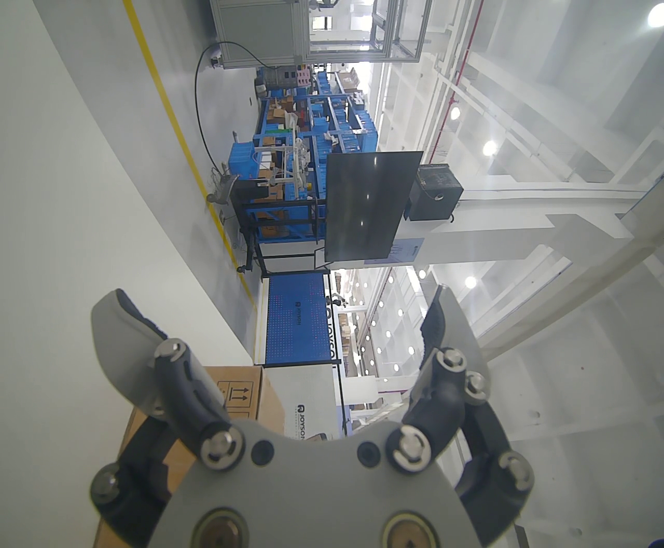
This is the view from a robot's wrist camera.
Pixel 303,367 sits 3.22 m from the camera.
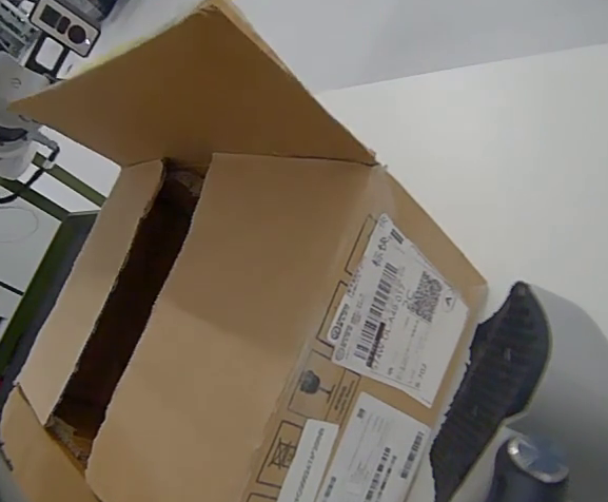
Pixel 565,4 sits 1.29 m from the camera.
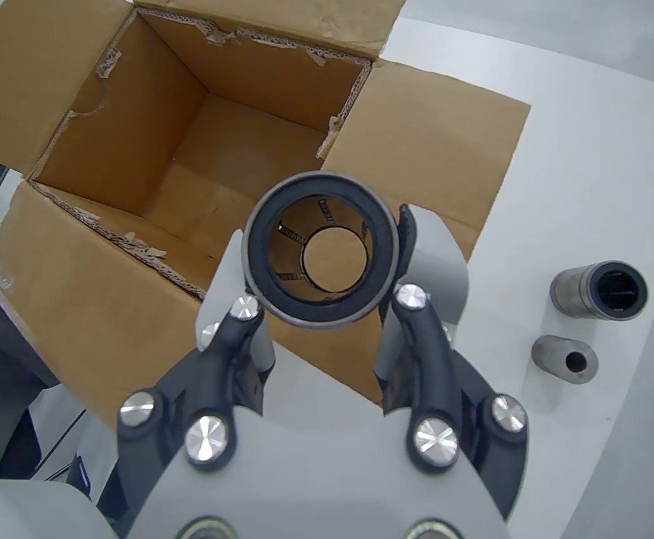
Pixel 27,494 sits 0.36 m from the camera.
